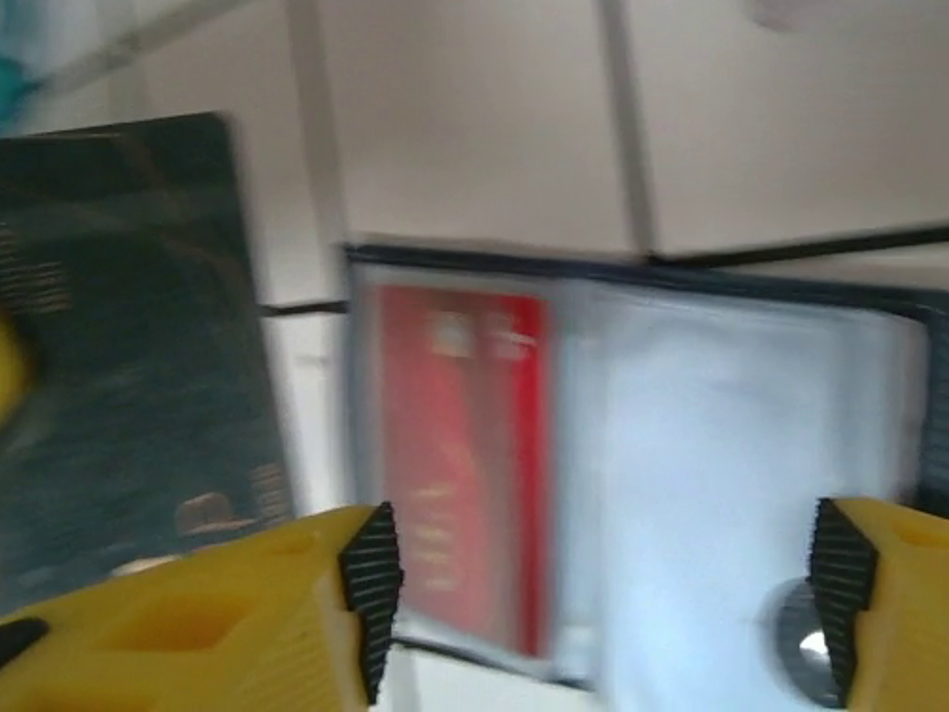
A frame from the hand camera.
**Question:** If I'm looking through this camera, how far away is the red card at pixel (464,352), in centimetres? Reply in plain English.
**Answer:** The z-distance from the camera to the red card at pixel (464,352) is 18.2 cm.

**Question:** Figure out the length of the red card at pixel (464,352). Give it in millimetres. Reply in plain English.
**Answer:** Based on the photo, the length of the red card at pixel (464,352) is estimated at 90 mm.

